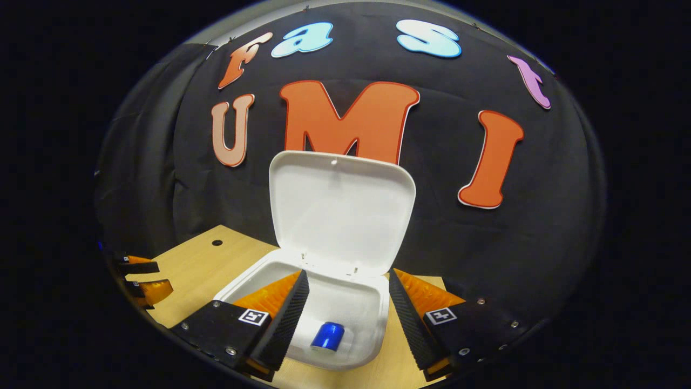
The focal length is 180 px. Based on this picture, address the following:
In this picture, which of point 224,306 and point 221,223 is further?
point 221,223

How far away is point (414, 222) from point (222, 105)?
0.781 m

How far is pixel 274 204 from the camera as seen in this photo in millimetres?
236

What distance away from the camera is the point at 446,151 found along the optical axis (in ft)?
1.064

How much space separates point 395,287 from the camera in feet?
0.381

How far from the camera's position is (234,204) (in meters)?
0.596

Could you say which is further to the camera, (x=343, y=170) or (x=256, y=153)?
(x=256, y=153)

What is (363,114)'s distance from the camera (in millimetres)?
328

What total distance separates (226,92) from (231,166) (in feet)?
1.075

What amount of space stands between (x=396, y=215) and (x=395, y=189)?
3.7cm

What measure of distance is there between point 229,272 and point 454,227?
2.503 ft

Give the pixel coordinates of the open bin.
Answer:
[372,337]

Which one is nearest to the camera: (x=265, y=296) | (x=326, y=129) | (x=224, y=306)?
(x=224, y=306)

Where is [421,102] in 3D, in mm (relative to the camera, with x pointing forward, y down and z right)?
(288, -233, 159)

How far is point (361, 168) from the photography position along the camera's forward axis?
185 mm

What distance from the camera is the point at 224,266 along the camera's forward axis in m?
0.499

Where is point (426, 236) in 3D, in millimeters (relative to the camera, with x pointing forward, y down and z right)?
(437, 118, 224)

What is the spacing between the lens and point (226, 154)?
0.496 metres

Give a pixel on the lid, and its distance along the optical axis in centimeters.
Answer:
(341, 214), 22.0 centimeters
